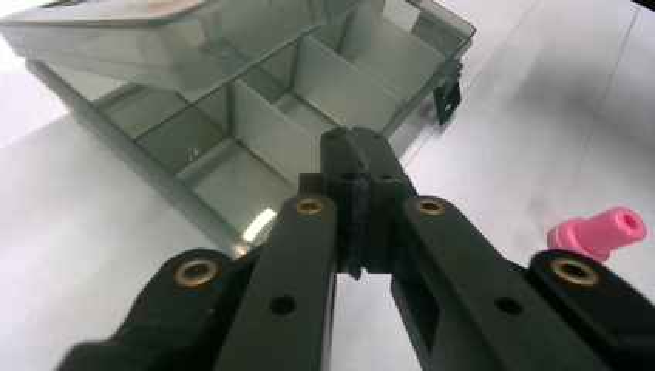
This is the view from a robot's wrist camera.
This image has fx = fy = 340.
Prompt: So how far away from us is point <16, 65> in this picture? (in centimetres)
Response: 17.3 centimeters.

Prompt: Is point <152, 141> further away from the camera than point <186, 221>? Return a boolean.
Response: False

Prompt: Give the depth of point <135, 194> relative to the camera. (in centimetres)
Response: 15.3 centimeters.

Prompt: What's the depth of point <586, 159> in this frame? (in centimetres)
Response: 23.5 centimeters.

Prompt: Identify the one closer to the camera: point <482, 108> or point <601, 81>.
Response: Point <482, 108>.

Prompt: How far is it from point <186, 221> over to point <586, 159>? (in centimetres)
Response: 26.3 centimeters.

